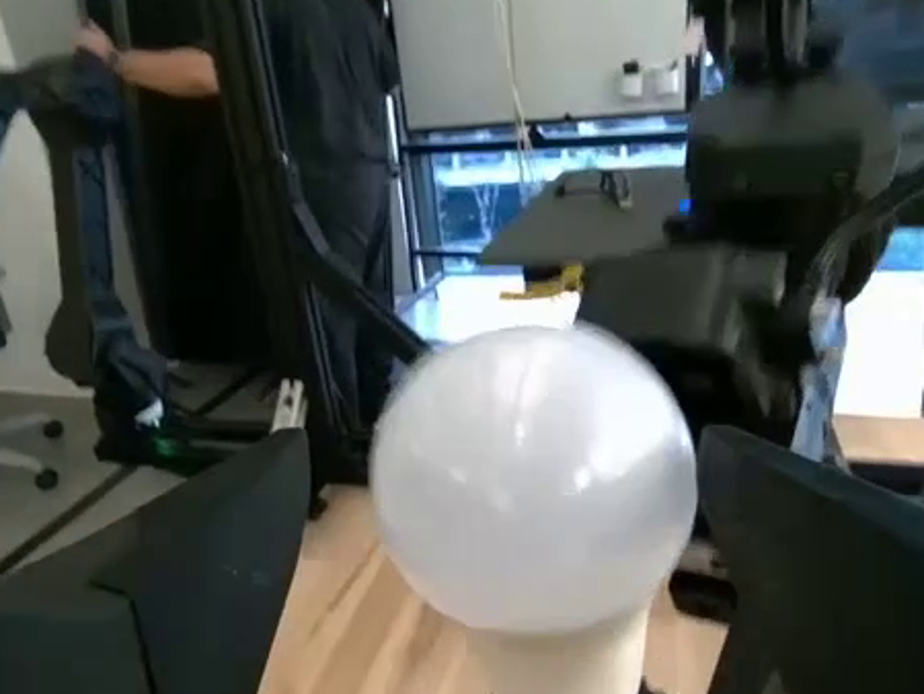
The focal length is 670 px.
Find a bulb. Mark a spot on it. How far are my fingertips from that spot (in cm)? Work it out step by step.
Where the fingertips would meet: at (510, 453), depth ≈ 10.9 cm
Bulb: at (536, 489), depth ≈ 10.4 cm
Ahead = object depth - fingertip depth = 10.4 - 10.9 = -0.5 cm
Right of the fingertips ≈ 0.4 cm
Down from the fingertips ≈ 0.5 cm
Total distance = √(ahead² + right² + down²) = √((-0.5)² + 0.4² + 0.5²) = 0.8 cm
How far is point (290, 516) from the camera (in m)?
0.096
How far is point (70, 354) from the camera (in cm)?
66.1
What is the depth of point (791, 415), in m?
0.189
